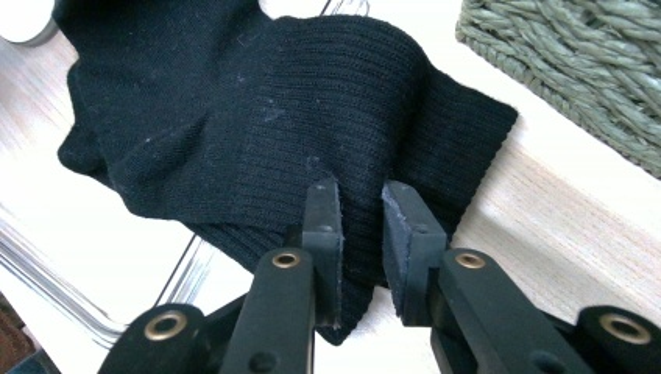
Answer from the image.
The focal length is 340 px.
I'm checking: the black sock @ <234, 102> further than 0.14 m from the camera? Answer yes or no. No
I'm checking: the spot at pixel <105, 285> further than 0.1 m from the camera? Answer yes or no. Yes
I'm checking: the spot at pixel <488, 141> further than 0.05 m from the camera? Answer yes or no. Yes
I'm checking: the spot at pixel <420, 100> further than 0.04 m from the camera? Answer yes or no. Yes
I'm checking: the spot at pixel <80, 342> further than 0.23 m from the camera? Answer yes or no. No
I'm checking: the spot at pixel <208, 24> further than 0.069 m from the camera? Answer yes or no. Yes
